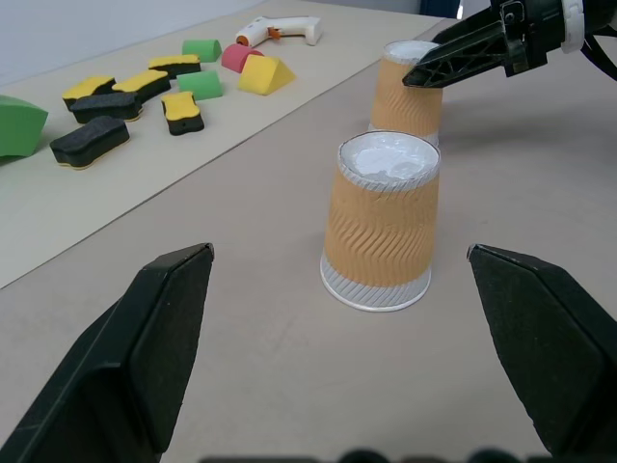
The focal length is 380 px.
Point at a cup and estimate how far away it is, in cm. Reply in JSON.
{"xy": [380, 231], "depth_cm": 18.7}
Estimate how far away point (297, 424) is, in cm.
17.4
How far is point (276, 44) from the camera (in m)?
0.618
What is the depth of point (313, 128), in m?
0.389
